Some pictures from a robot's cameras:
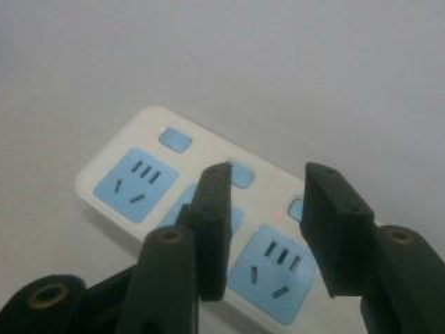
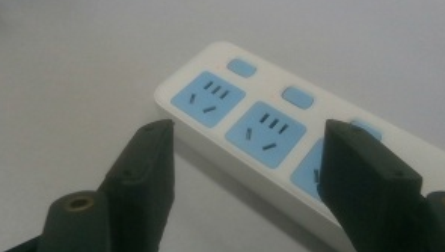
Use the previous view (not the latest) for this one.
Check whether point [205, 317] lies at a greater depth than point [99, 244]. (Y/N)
N
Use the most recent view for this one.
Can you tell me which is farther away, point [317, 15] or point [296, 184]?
point [317, 15]
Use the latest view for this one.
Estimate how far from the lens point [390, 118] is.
approximately 8.7in
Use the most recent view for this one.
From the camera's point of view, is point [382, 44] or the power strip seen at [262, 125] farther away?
point [382, 44]
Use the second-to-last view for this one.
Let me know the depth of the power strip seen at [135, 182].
approximately 6.5in
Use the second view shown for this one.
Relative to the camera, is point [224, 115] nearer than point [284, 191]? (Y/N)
N
